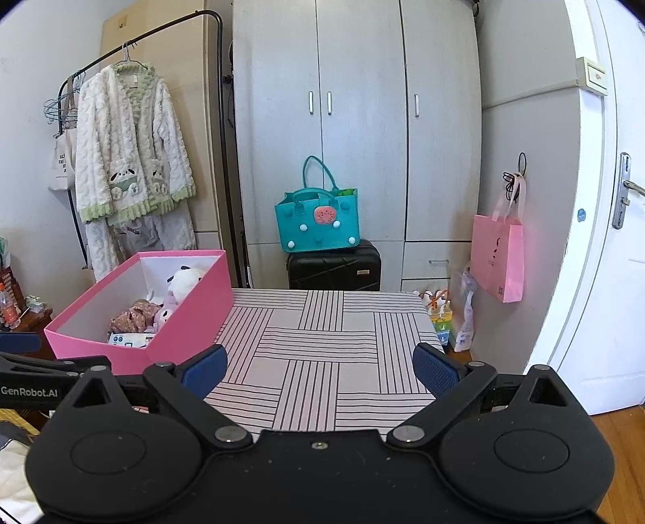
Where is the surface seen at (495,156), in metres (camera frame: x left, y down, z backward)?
(-0.734, -0.512, -1.019)

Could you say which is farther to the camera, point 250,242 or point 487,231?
point 250,242

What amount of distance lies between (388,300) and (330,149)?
807 mm

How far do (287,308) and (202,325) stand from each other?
0.575ft

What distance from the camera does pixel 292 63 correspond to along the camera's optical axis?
3.227 ft

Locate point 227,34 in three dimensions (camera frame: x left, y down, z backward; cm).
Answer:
(45.5, -123.1, -107.5)

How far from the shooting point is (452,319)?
53.09 inches

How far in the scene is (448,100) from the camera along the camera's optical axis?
1016 mm

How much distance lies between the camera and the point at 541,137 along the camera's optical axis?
0.67 metres

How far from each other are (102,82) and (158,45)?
0.54 meters

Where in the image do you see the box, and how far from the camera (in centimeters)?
(182, 327), 35.6 centimeters

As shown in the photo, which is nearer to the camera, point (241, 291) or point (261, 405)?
point (261, 405)

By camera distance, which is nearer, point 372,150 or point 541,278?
point 541,278

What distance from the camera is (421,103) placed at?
3.390 feet

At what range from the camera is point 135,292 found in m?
0.53

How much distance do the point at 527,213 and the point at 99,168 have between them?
57.58 inches

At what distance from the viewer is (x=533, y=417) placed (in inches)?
1.97

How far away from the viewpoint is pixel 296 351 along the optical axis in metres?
0.45
